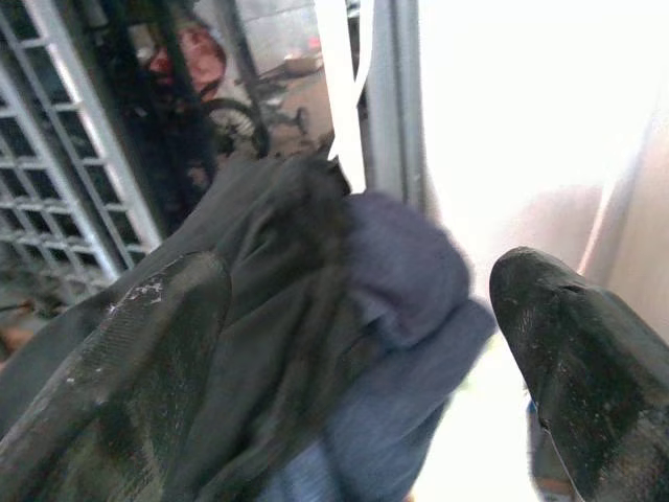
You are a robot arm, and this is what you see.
(1) Is the spot at 169,362 out past 16 centimetres from the camera?
Solution: No.
(2) Say whether the spot at 308,283 is located less than 30 centimetres from the camera that shot this.
Solution: Yes.
(3) How far are the spot at 310,268 and the spot at 169,362 from each other? No need to be exact. Say it as you would aloud.
Solution: Twelve centimetres.
(4) Say which is more distant from the camera: the spot at 567,385 or the spot at 310,268.
Solution: The spot at 310,268.
(5) Give the depth of the spot at 385,75 relative to the camera. No need to be exact. Say it as you would aloud.
Solution: Sixty-three centimetres.
(6) Estimate the distance from the camera to the spot at 114,118. No need to be exact. Say it as you would aloud.
Solution: Ninety-three centimetres.
(7) Estimate, in the real 3D scene, the distance from the spot at 385,75 to the spot at 114,118. No need to be exact. Say it as you would aloud.
Solution: Sixty-four centimetres.
(8) Distance of the spot at 622,415 from camera < 10 centimetres?
Solution: Yes.
